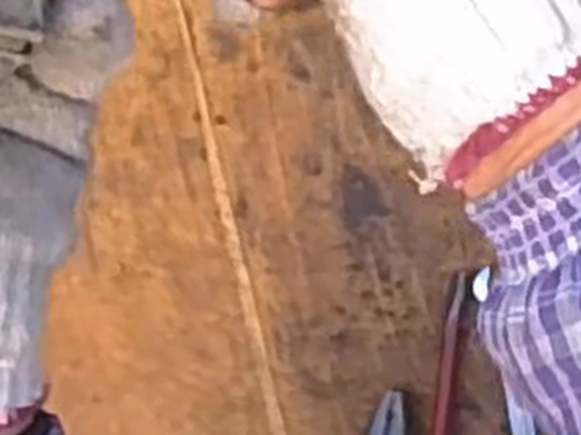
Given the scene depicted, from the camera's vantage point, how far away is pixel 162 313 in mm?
870

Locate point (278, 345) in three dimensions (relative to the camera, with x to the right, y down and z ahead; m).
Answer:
(-0.008, 0.088, 0.847)

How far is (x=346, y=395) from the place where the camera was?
82.8 cm

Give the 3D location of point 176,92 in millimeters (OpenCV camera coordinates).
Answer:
(-78, -86, 868)

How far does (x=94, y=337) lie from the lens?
0.881 meters

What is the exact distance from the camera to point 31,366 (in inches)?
12.10

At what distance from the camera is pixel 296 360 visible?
2.757ft

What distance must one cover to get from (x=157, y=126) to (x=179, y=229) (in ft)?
0.242

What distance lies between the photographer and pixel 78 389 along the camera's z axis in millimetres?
877

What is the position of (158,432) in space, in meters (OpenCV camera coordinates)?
(-0.091, 0.150, 0.865)

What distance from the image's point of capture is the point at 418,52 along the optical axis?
0.883 feet

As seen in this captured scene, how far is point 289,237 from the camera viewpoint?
84.7 centimetres

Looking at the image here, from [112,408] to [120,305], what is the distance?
73 mm

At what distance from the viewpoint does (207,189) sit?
869 mm
